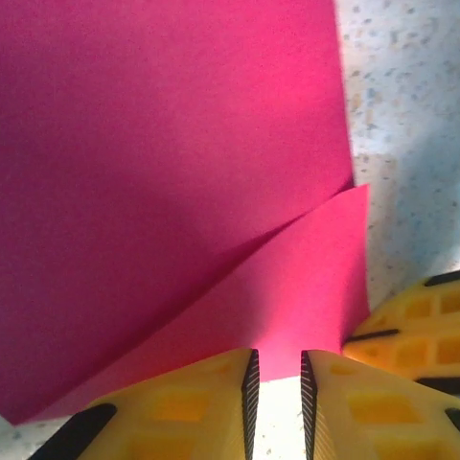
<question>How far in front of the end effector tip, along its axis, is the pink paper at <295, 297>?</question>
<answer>0.8 in more.</answer>
